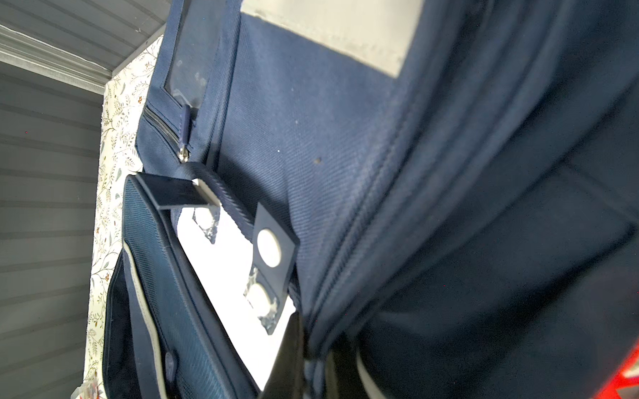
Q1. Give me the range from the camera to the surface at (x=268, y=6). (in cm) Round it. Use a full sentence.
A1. The distance between the lens and the surface at (x=268, y=6) is 9 cm.

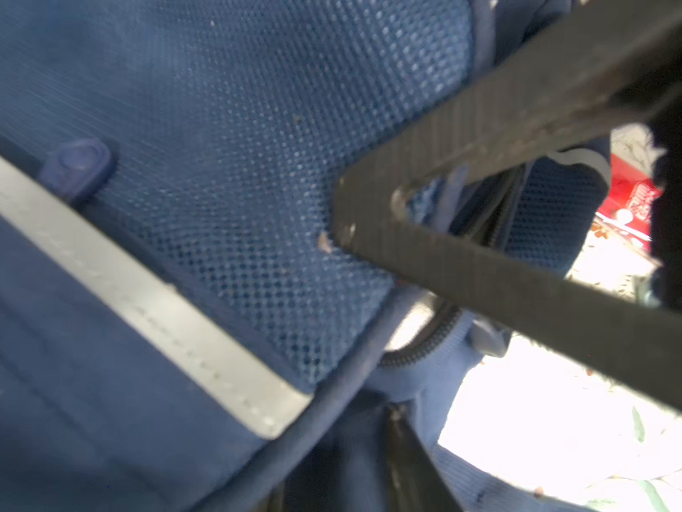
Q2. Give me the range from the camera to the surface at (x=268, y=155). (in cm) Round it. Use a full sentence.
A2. The distance between the lens and the surface at (x=268, y=155) is 6 cm.

